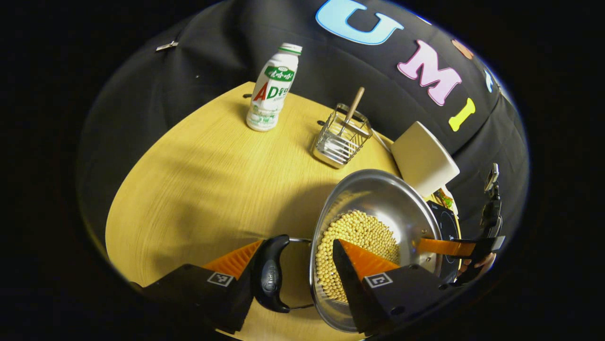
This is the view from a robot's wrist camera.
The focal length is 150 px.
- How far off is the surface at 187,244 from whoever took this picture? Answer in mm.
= 111
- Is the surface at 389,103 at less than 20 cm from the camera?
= no
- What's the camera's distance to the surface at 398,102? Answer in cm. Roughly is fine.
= 51
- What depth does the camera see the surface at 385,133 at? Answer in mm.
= 666
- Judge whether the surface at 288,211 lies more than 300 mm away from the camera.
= no
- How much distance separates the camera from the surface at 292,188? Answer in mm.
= 222
